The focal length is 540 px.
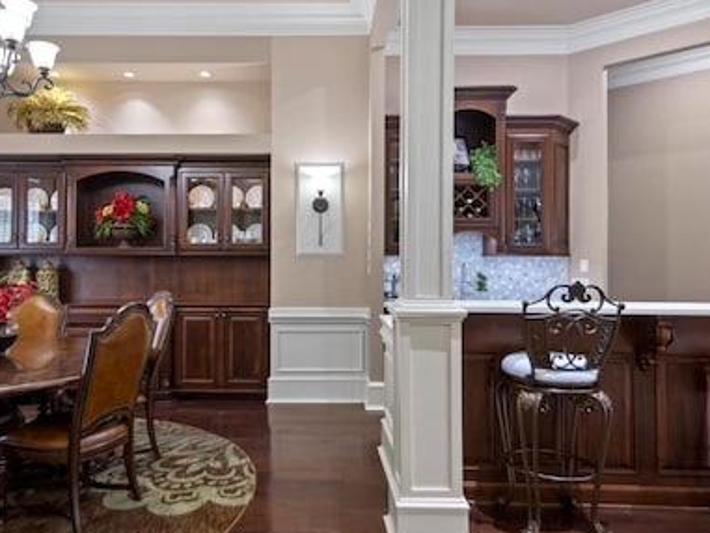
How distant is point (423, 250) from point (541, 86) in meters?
3.44

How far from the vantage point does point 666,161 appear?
5209mm

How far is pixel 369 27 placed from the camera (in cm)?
450

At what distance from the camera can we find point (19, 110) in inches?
177

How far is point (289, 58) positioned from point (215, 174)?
1209 millimetres

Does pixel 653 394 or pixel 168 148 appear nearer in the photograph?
pixel 653 394

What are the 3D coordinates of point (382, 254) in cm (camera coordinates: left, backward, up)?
(-21, -443, 11)

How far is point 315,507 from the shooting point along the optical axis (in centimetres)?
285

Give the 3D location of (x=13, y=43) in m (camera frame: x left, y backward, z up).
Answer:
(1.92, -2.80, 1.25)

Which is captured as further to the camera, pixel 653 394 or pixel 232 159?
pixel 232 159

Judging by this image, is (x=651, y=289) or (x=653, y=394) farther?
(x=651, y=289)

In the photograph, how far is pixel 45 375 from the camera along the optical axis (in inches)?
95.2

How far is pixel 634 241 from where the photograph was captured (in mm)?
5333

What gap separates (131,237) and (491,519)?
3.67 m

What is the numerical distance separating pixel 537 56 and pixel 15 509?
528cm

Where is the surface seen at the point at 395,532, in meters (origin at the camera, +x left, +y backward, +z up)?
(-0.17, -2.52, -1.20)

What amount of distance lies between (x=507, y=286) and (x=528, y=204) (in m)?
0.76

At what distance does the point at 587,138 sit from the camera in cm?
501

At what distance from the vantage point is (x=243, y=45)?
4577 mm

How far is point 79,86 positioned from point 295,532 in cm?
450

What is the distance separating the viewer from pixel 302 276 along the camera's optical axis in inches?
184
